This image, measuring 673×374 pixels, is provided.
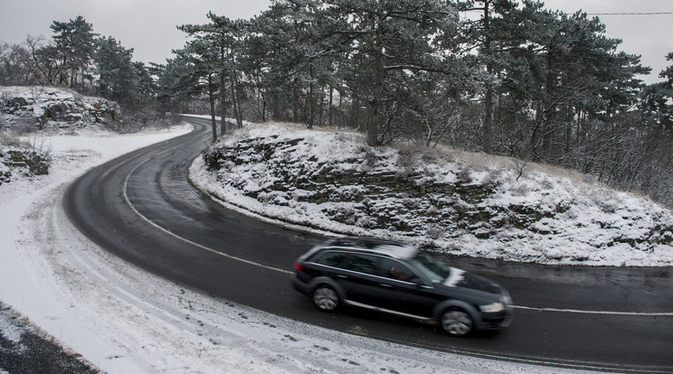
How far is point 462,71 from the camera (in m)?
14.2

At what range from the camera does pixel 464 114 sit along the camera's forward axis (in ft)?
86.3

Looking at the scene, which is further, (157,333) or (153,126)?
(153,126)

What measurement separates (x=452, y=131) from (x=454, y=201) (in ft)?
41.5

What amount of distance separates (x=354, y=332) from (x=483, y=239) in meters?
8.12

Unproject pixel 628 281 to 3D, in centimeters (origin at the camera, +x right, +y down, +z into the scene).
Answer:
(878, 284, 1045)

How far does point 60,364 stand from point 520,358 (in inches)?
302

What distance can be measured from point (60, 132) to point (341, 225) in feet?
118

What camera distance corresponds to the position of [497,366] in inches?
237

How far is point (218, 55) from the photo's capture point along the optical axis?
28938 mm

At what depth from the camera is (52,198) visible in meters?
16.9

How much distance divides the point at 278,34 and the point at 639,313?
57.4ft

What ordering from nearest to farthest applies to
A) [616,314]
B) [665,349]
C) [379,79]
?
[665,349] < [616,314] < [379,79]

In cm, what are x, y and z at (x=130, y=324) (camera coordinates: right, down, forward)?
(-400, 268, 675)

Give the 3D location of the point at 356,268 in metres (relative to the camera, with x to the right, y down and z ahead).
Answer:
(0.44, 1.77, 7.50)

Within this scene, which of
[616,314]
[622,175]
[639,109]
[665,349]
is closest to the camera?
[665,349]

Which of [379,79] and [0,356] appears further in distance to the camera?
[379,79]

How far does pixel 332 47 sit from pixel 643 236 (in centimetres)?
1464

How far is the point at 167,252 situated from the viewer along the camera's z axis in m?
11.0

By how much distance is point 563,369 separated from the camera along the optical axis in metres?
5.99

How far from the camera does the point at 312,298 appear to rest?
25.7 ft

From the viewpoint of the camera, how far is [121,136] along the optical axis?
38094 millimetres

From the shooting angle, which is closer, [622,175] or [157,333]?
[157,333]
